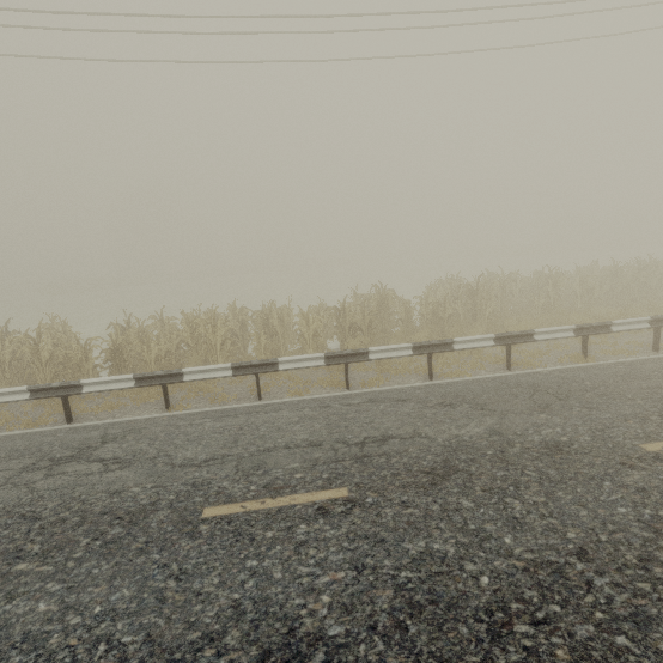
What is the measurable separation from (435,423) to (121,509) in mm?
4700

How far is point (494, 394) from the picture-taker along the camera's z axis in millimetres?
7513

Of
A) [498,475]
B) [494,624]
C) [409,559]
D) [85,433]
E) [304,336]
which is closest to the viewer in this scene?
[494,624]

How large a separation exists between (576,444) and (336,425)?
3.63 meters

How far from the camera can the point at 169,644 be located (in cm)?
317

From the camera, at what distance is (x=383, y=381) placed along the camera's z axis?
901 centimetres

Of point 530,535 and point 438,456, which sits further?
point 438,456

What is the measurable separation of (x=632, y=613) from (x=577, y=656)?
0.67 meters

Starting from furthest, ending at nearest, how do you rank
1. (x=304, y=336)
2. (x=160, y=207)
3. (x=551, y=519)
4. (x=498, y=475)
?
(x=160, y=207) > (x=304, y=336) > (x=498, y=475) > (x=551, y=519)

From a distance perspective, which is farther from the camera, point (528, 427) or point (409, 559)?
point (528, 427)

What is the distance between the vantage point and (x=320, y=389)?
361 inches

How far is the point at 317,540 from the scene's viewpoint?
4.10 m

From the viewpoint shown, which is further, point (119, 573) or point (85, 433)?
point (85, 433)

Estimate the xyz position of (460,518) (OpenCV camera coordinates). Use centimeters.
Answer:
(141, 205, 422)

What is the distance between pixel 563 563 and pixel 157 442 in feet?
19.8

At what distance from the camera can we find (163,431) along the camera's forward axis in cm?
715

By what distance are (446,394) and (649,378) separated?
405 centimetres

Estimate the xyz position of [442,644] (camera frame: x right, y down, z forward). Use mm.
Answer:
(851, 2399, 2985)

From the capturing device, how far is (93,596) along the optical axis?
3668 mm

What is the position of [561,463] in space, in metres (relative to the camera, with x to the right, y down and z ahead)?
(3.02, 1.73, 5.02)
